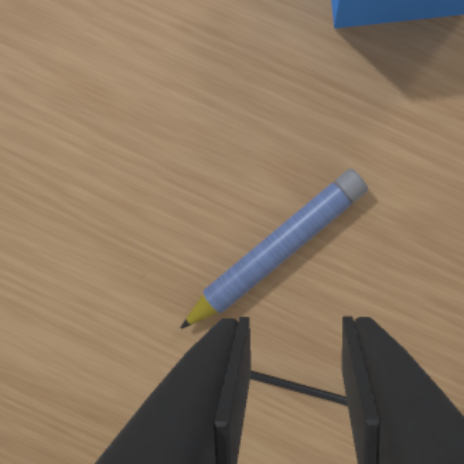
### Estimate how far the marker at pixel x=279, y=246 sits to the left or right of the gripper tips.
0.6 cm left

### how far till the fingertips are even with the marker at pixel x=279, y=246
Approx. 7.8 cm

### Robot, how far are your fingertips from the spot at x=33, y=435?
Approx. 15.8 cm

